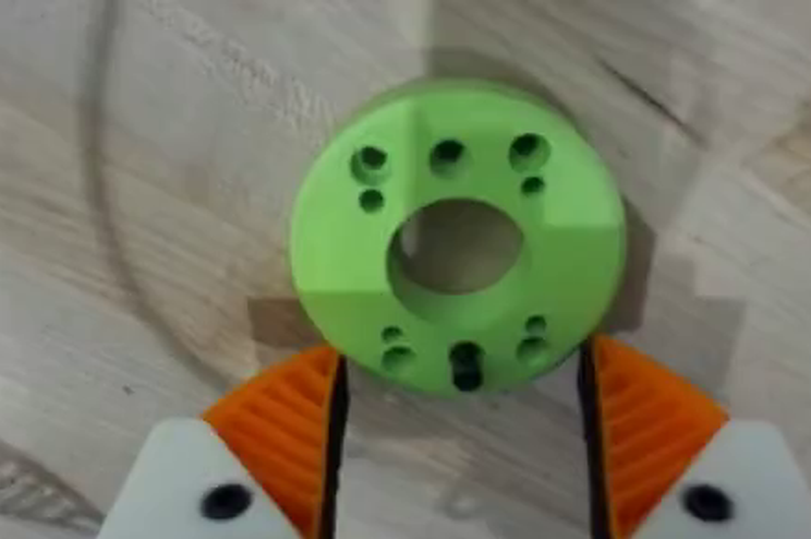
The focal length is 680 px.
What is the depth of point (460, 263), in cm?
19.5
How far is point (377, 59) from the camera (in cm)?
17.0
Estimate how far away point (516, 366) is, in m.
0.192
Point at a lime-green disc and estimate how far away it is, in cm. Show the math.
Position in the image: (453, 139)
Edge pixels: (290, 237), (623, 237)
Size in pixels = 623 - 290 = 333 px
True size: about 8.5 cm
Distance = focal length * true size / size in pixels = 680 * 8.5 / 333 = 17.4 cm
